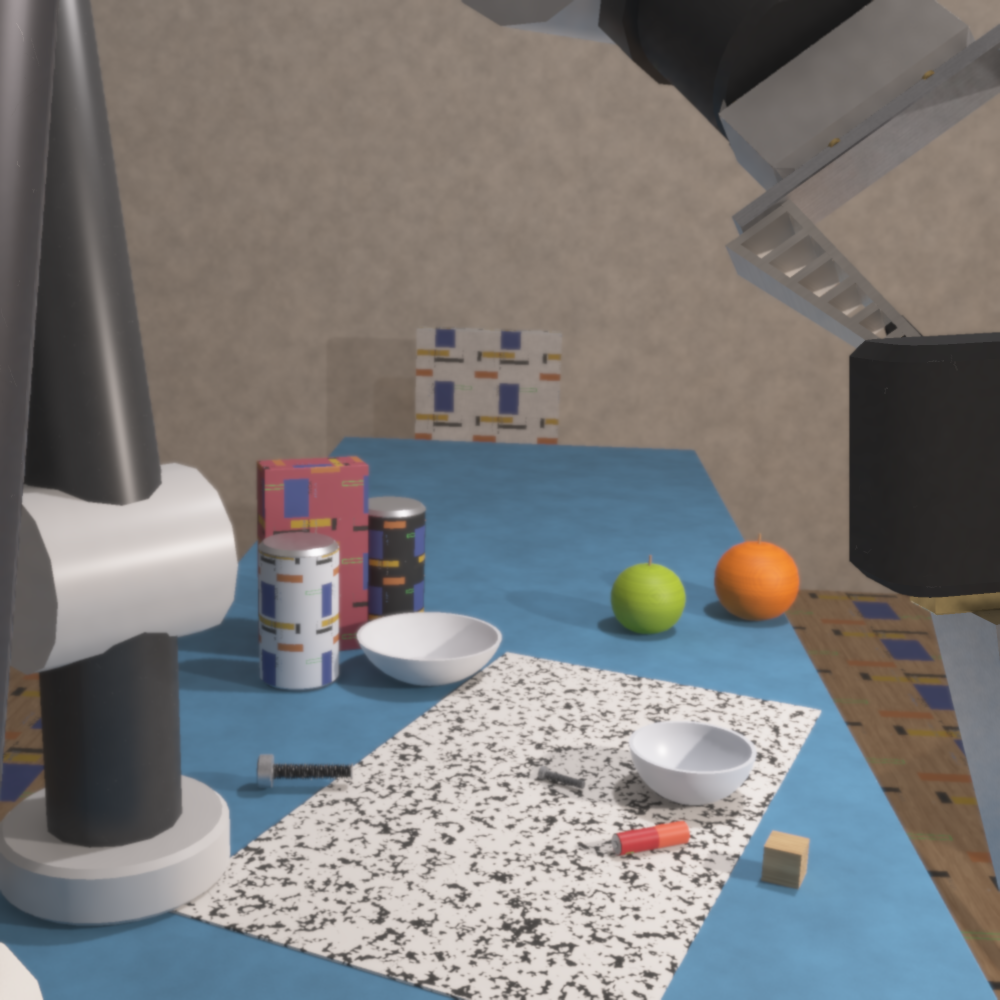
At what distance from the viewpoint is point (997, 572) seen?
25.2 cm

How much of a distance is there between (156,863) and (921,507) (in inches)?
23.35

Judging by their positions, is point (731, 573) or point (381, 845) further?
point (731, 573)

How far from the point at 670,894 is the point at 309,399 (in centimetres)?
343.8

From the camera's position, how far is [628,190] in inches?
153.46

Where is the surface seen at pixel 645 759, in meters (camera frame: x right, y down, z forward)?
(0.099, 0.176, 0.885)

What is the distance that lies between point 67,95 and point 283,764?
1.502ft

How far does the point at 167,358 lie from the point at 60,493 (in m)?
3.519

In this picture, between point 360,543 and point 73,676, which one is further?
point 360,543

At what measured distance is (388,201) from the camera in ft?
12.953

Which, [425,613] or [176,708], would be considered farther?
[425,613]

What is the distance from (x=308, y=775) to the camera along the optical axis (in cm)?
90.1

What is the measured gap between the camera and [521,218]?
3936mm

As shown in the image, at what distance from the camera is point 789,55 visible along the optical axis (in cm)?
42.1

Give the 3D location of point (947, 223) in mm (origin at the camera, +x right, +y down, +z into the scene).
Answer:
(1327, -820, 3864)

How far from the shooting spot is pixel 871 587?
4132mm

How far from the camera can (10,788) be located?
2633 millimetres
